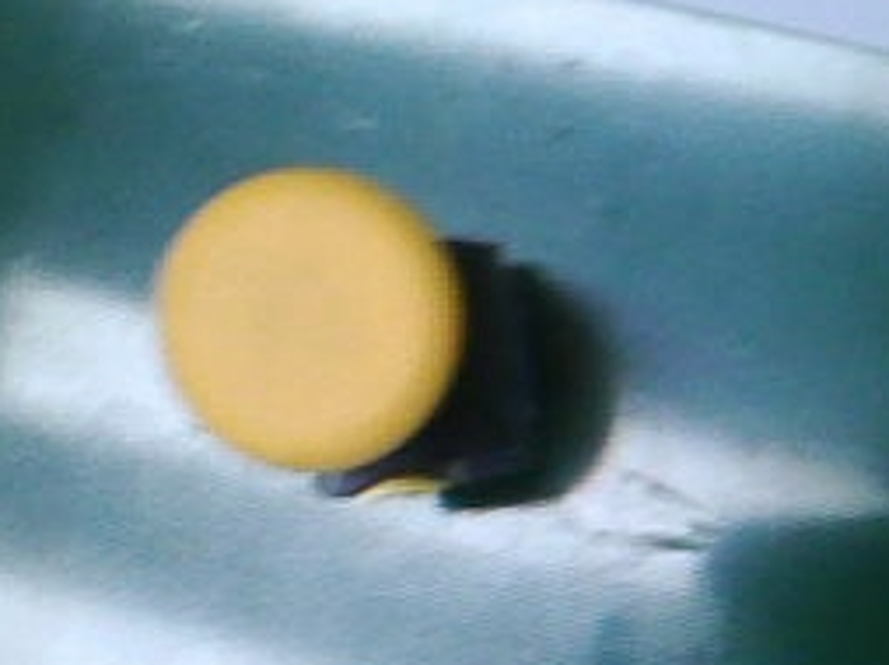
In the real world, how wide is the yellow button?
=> 0.035 meters
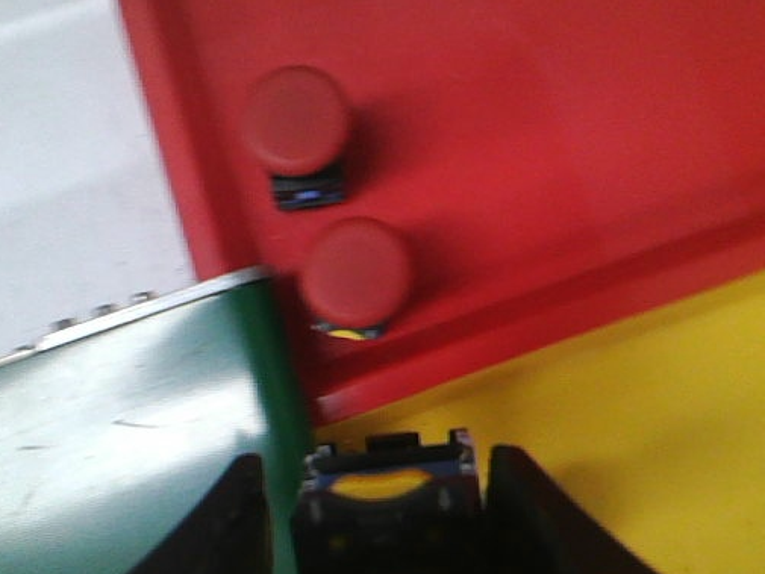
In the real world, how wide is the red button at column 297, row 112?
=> 0.037 meters
